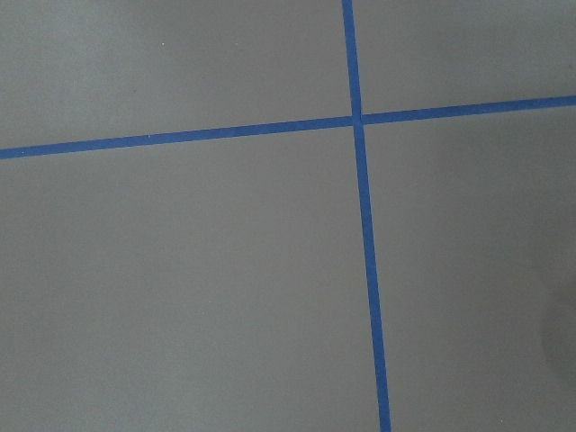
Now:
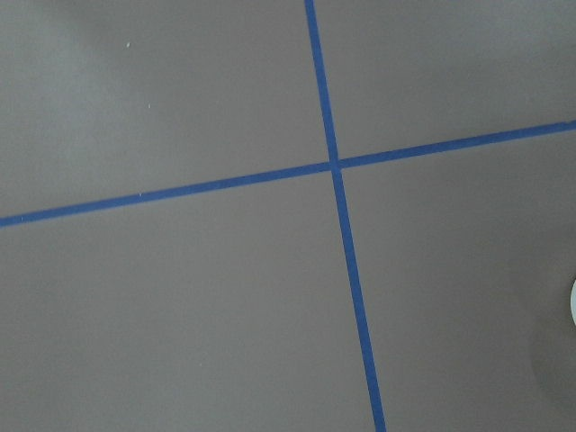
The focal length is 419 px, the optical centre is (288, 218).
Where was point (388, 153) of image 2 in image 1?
[414, 111]
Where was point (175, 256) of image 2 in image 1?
[183, 203]
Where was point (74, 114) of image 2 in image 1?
[83, 46]
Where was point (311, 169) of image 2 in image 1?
[332, 123]
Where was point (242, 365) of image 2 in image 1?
[246, 320]
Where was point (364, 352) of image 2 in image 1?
[372, 315]
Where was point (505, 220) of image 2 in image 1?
[530, 191]
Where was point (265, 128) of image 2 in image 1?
[285, 75]
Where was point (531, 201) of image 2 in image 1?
[559, 172]
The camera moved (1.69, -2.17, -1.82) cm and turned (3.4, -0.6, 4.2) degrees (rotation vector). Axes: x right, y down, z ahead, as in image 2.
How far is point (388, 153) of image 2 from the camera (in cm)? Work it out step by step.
In image 1: (414, 111)
Lens distortion: small
With the camera's turn undone = (414, 111) rotated by (-3.4, 0.6, -4.2) degrees = (410, 128)
Parallax in y = 128 − 153 = -25 px
Pixels from centre = 128 − 218 = -90 px
Depth = (focal length × move down − pixels from centre × move ahead) ÷ parallax = (419 × (-2.17) − (-90) × (-1.82)) ÷ (-25) = (-909.23 − 163.8) ÷ (-25) = -1073.03 ÷ (-25) = 42.9 cm
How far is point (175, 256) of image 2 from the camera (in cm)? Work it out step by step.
In image 1: (183, 203)
Lens distortion: small
With the camera's turn undone = (183, 203) rotated by (-3.4, 0.6, -4.2) degrees = (188, 235)
Parallax in y = 235 − 256 = -21 px
Pixels from centre = 235 − 218 = 17 px
Depth = (focal length × move down − pixels from centre × move ahead) ÷ parallax = (419 × (-2.17) − 17 × (-1.82)) ÷ (-21) = (-909.23 − (-30.94)) ÷ (-21) = -878.29 ÷ (-21) = 41.8 cm
